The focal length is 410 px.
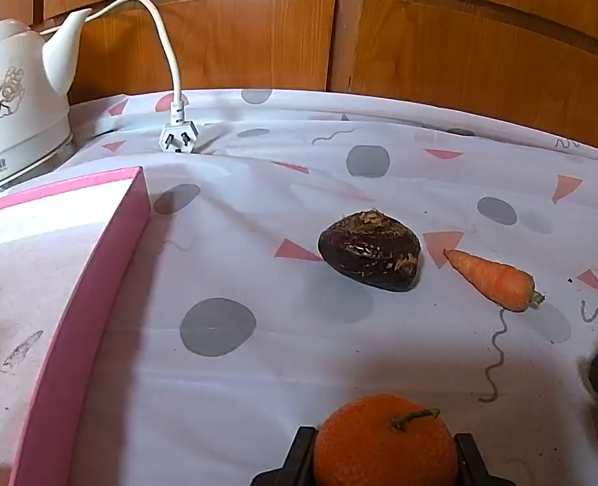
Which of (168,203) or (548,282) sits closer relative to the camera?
(548,282)

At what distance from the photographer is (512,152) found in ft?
1.174

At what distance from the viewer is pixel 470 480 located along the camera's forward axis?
79mm

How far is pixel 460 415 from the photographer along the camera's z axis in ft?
0.407

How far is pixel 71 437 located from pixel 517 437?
0.506 ft

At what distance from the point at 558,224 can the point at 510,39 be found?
24.2cm

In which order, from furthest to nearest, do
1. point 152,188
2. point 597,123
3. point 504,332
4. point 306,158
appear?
point 597,123 > point 306,158 > point 152,188 > point 504,332

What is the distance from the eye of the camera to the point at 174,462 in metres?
0.107

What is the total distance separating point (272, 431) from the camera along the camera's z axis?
118 millimetres

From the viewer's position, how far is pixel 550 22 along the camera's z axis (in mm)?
348

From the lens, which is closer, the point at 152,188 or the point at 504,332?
the point at 504,332

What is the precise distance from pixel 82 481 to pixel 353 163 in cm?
25.6

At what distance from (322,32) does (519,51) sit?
8.41 inches

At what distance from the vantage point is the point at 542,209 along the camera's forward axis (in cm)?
27.8

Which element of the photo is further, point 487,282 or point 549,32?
point 549,32

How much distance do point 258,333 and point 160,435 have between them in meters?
0.056

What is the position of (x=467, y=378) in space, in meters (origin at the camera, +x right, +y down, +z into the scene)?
(0.064, 0.051, 0.139)

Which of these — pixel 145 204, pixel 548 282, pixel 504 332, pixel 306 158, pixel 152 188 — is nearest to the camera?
pixel 504 332

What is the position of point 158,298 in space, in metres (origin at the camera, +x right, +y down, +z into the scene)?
(-0.063, 0.022, 0.172)

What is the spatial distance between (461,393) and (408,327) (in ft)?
0.127

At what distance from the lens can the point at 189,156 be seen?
0.275m

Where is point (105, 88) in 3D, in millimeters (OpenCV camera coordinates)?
(-241, -198, 434)

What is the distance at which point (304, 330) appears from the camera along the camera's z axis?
0.519ft
